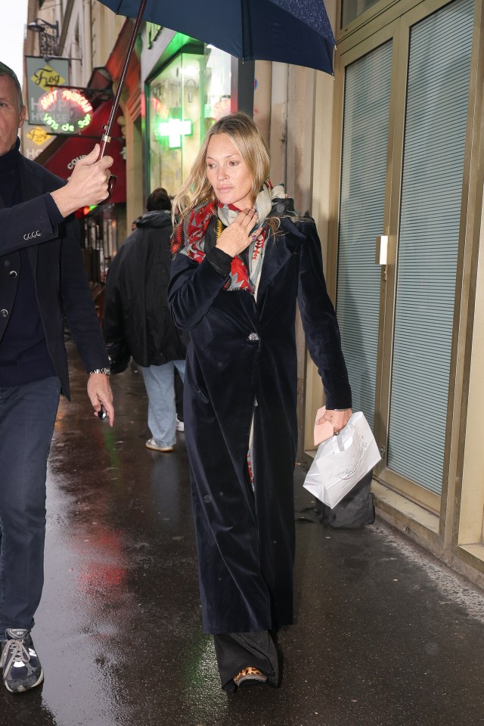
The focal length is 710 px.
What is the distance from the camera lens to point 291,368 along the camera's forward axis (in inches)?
106

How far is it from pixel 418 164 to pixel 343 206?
1.08m

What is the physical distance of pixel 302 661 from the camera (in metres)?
2.87

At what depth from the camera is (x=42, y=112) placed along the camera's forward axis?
48.3ft

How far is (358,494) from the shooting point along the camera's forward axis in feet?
13.9

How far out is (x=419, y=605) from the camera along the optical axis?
3336mm

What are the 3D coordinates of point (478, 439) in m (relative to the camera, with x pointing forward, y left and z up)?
(3.55, -1.19, -0.38)

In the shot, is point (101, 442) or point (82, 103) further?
point (82, 103)

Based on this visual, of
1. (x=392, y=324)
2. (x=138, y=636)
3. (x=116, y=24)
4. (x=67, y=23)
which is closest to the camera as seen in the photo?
(x=138, y=636)

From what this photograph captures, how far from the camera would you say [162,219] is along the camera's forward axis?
589 cm

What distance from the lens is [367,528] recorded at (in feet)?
14.1

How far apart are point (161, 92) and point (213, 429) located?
9.75 m

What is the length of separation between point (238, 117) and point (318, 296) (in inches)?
28.4

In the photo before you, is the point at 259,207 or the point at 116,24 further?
the point at 116,24

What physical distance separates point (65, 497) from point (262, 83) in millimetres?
3876

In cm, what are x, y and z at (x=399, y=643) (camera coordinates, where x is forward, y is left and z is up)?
(300, -67, -119)

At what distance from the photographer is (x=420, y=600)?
339 cm

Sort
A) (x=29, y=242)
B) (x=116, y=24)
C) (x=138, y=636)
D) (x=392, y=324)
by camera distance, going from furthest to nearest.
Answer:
(x=116, y=24) > (x=392, y=324) > (x=138, y=636) > (x=29, y=242)

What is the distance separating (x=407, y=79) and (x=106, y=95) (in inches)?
485

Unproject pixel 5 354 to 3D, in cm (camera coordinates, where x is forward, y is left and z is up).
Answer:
(263, 88, 3)

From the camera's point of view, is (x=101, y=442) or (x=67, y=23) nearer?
(x=101, y=442)

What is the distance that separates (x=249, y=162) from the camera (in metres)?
2.60

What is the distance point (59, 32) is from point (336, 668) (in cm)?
3333
